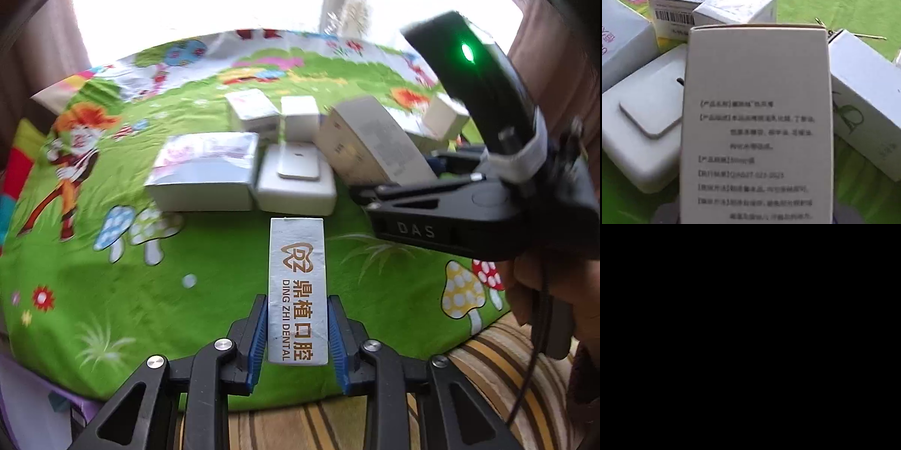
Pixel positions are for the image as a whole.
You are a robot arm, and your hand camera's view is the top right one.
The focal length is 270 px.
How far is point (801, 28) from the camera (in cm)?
9.0
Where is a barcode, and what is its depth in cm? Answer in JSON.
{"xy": [674, 16], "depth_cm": 15.9}
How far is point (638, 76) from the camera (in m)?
0.142
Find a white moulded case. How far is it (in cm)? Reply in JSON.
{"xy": [636, 128], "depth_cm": 12.5}
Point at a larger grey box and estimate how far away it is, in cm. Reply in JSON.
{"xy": [756, 154], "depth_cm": 8.1}
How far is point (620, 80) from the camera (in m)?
0.144
